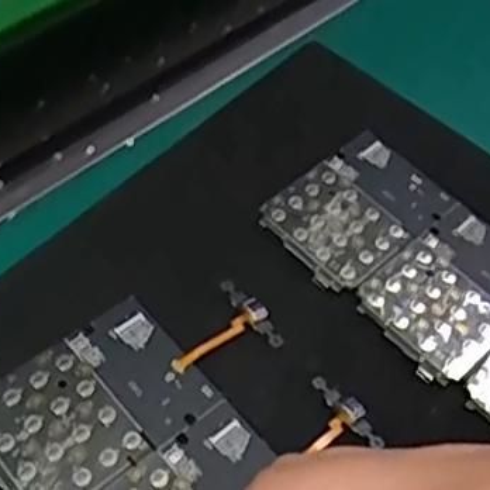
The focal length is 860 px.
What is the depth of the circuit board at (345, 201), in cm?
37.6
